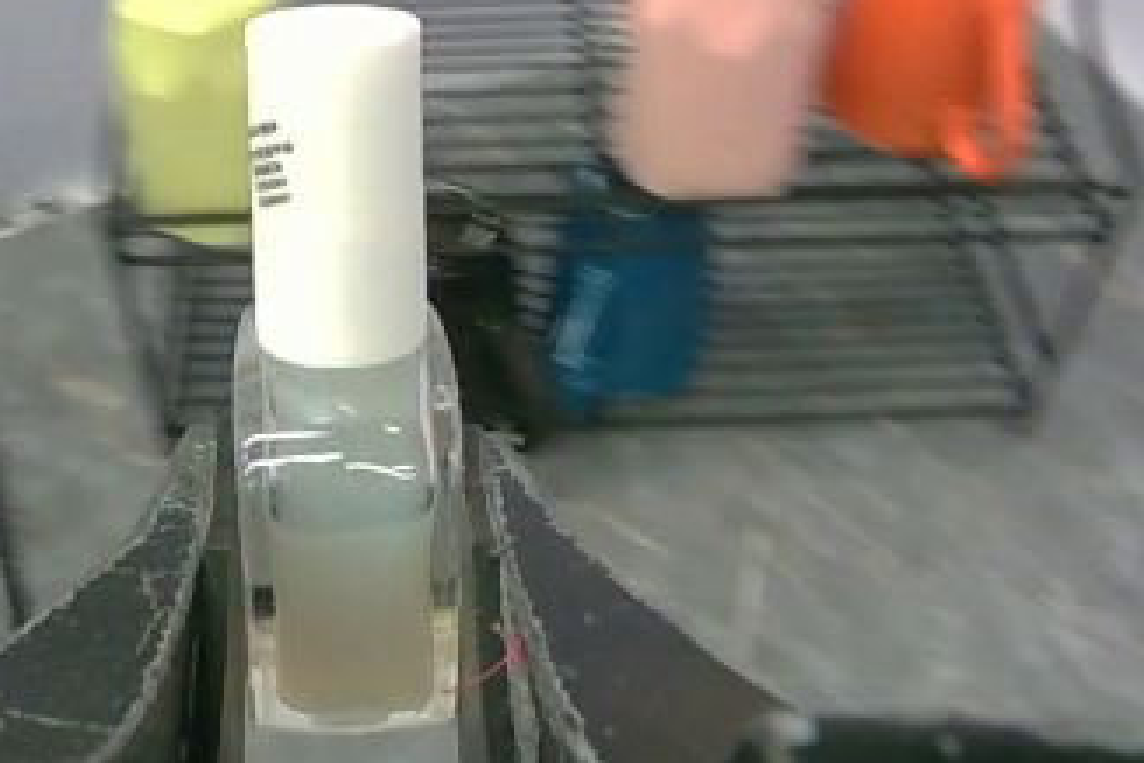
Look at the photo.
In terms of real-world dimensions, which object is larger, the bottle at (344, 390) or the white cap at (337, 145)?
bottle

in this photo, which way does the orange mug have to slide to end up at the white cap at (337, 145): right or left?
left

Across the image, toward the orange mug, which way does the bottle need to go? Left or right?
right

